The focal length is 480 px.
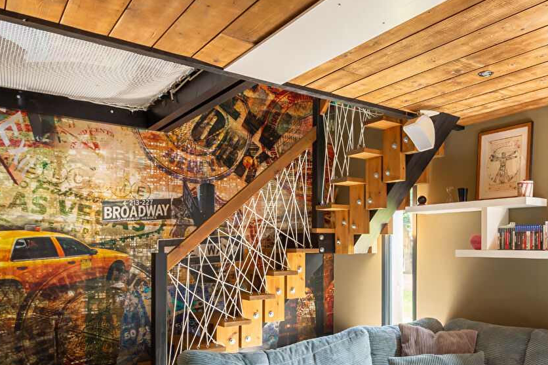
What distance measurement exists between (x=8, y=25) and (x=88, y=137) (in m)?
1.52

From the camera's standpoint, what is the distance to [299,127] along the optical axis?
16.1 ft

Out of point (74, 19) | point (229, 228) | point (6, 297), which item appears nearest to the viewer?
point (74, 19)

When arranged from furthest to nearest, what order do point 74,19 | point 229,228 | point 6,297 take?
point 229,228 > point 6,297 > point 74,19

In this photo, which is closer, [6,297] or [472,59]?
[472,59]

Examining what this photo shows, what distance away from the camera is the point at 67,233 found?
402 cm

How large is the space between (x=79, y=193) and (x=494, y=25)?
10.6ft

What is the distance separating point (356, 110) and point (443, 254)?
66.6 inches

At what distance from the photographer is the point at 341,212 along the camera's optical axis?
4.18 m

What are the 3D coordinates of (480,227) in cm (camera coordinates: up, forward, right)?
(-34, 359, 163)

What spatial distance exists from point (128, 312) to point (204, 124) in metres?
1.72

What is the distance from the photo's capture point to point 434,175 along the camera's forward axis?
4.11 metres

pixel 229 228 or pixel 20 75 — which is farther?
pixel 229 228

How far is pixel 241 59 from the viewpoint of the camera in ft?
8.50

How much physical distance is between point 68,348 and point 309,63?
9.50 feet

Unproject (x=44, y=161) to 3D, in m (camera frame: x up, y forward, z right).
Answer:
(0.12, 4.01, -1.63)

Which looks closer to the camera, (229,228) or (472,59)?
(472,59)

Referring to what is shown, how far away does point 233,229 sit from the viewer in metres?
4.47

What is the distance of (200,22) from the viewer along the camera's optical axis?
7.22 ft

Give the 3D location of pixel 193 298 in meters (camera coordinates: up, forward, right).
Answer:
(-1.02, 4.29, -0.66)

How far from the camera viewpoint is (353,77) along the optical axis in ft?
9.13

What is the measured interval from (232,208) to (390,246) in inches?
62.7

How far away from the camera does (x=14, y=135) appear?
3.95 m
